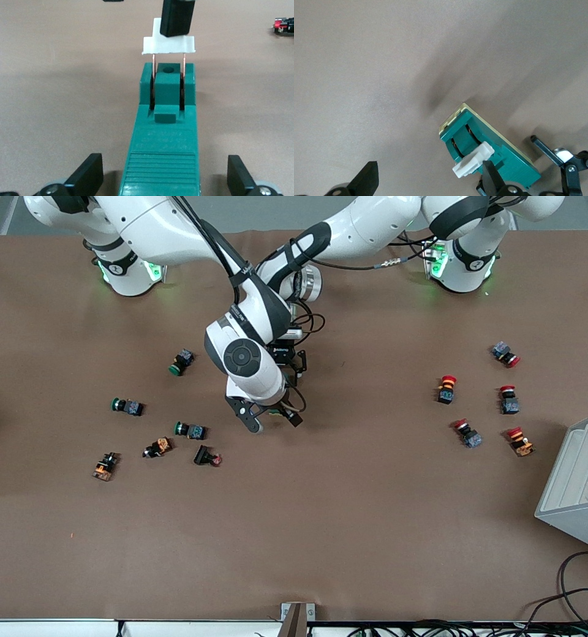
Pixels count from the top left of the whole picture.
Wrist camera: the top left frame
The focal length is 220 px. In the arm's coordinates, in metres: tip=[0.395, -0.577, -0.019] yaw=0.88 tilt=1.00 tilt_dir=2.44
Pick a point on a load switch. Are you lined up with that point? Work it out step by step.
Load switch: at (160, 157)
Where the gripper would land if it went straight down: (165, 167)
Gap right in the image ≈ 0.000 m
Gap up in the image ≈ -0.017 m (measured parallel to the ground, though from here the point appears above the landing spot)
Image right, in the arm's axes = (cos(yaw), sin(yaw)) = (cos(0.88), sin(0.88)) = (0.637, 0.771)
Image up, in the arm's axes = (-sin(yaw), cos(yaw)) = (-0.771, 0.637)
Move = gap right × image right + gap up × image up = 0.000 × (0.637, 0.771) + (-0.017) × (-0.771, 0.637) = (0.013, -0.011) m
Goal = tip + move = (0.395, -0.577) + (0.013, -0.011) = (0.408, -0.588) m
Length of the move = √(0.013² + (-0.011)²) = 0.017 m
Lined up (within 0.02 m)? 0.017 < 0.02, so yes
